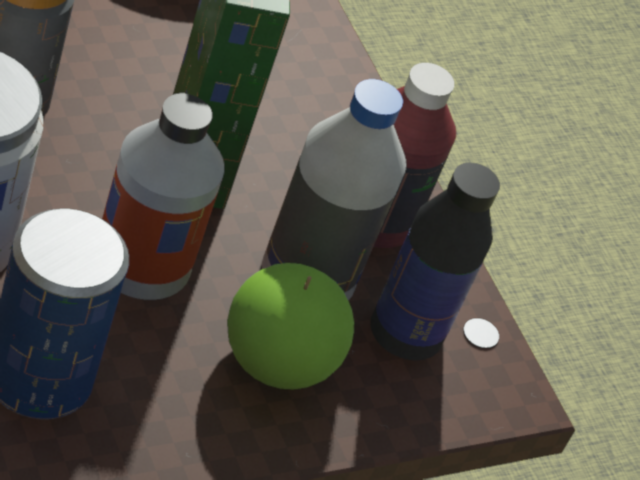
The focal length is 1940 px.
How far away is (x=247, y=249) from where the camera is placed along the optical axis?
4.267ft

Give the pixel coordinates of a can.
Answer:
[57, 310]

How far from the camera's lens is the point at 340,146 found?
1.193 meters

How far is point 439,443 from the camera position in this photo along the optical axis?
1.232 m

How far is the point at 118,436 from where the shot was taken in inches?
46.02

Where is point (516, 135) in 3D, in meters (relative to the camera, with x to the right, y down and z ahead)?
(0.268, -0.143, 2.655)

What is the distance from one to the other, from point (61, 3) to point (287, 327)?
26.1 cm

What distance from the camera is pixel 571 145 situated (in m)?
2.671

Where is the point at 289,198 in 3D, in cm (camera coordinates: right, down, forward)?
(-1.9, -2.6, 124.0)

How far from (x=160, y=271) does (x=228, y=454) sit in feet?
0.421

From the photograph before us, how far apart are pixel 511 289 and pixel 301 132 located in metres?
1.100

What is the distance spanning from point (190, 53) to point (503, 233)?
4.130 ft

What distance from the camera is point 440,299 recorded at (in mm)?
1229

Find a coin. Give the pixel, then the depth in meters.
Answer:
(481, 333), 1.303 meters

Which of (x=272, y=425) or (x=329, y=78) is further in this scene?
(x=329, y=78)

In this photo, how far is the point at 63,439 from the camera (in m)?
1.157

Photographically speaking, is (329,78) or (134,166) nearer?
(134,166)

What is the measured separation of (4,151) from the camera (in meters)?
1.133

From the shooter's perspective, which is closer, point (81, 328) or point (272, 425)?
point (81, 328)
